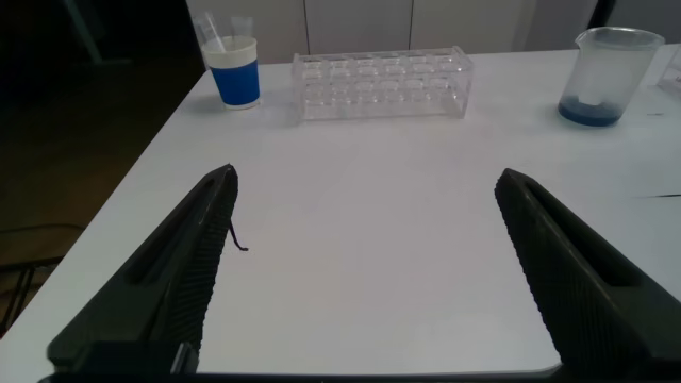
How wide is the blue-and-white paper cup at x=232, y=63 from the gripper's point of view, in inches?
Approximately 2.5 inches.
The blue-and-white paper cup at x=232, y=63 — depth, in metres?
Approximately 0.482 metres.
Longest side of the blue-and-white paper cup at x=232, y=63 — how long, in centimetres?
Approximately 10.4 centimetres.
